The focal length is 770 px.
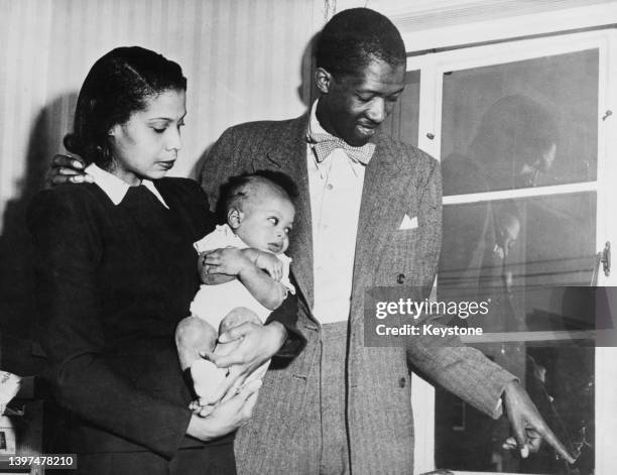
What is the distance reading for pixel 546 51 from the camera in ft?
6.07

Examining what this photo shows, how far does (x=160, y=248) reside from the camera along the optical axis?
124 centimetres

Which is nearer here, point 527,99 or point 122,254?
point 122,254

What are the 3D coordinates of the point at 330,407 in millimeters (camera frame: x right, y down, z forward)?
(42, 327, 1470)

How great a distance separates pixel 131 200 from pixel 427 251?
67 cm

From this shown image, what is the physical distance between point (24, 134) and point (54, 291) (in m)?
1.10

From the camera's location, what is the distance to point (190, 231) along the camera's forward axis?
4.36 ft

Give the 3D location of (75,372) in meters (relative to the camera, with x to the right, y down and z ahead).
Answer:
(-0.34, 0.20, 1.11)

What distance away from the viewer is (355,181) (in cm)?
162

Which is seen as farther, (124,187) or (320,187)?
(320,187)

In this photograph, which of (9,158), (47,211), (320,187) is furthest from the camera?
(9,158)

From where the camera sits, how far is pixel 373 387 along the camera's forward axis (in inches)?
59.1

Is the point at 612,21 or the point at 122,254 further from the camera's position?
the point at 612,21

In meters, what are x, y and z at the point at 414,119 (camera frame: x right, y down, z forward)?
(0.27, -0.30, 1.94)

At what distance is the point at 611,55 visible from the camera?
179cm

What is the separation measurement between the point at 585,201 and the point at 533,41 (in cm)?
42

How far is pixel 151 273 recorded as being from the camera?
47.1 inches

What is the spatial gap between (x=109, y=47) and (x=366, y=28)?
2.69 ft

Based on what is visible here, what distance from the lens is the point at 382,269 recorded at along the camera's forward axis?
154cm

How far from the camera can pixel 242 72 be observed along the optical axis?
2006mm

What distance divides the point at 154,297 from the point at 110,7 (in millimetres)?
1226

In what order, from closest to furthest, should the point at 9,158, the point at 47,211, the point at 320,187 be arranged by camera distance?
1. the point at 47,211
2. the point at 320,187
3. the point at 9,158

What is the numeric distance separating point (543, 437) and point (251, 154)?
2.69ft
